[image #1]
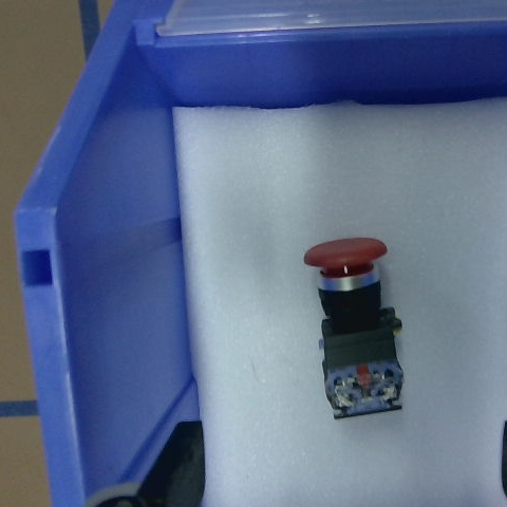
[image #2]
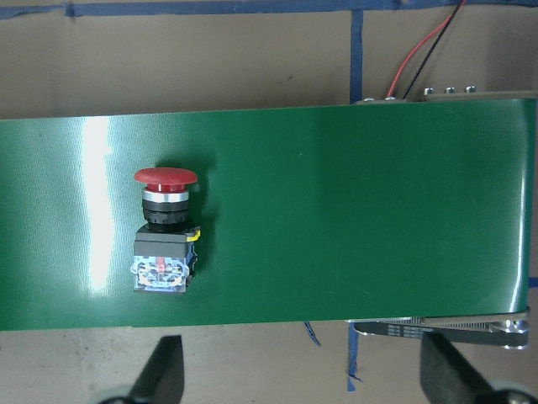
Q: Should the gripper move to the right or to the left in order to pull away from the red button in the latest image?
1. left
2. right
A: 2. right
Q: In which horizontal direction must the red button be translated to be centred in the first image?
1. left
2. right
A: 1. left
